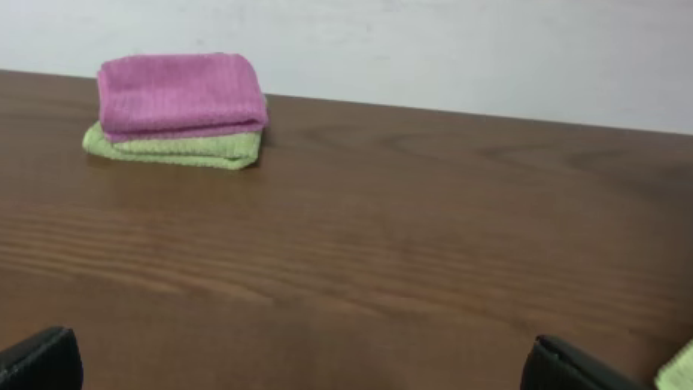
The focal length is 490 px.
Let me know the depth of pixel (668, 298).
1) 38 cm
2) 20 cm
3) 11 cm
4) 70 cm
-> 1
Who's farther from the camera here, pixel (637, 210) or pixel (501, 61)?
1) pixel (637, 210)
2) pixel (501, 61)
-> 2
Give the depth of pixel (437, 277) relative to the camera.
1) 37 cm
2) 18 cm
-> 1
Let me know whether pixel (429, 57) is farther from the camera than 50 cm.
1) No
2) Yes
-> 2
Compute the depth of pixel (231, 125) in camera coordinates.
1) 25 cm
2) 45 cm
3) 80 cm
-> 2
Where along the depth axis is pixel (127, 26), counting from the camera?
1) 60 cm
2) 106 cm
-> 1
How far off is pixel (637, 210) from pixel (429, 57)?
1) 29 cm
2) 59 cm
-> 1
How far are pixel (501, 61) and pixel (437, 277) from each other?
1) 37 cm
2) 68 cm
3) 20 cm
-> 1
